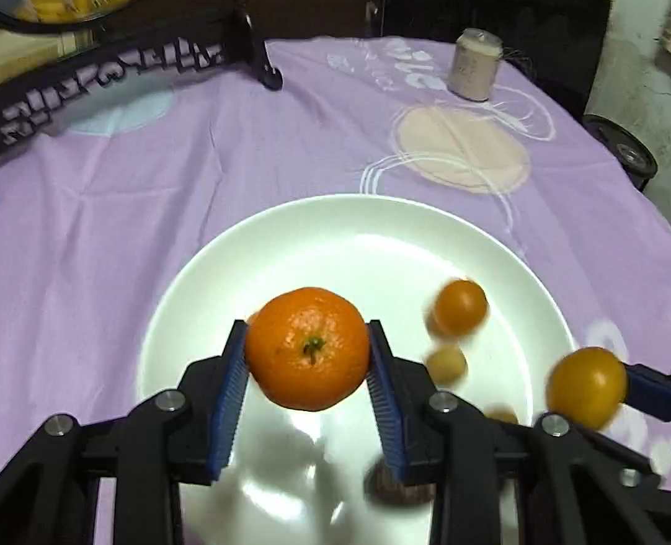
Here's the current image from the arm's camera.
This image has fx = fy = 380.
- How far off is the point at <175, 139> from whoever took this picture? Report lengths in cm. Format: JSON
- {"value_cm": 35.2}
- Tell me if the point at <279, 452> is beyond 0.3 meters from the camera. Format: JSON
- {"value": false}
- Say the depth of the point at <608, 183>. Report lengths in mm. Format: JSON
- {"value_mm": 370}
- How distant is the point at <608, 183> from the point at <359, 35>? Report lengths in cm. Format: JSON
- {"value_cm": 93.8}
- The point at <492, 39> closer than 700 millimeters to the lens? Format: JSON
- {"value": true}
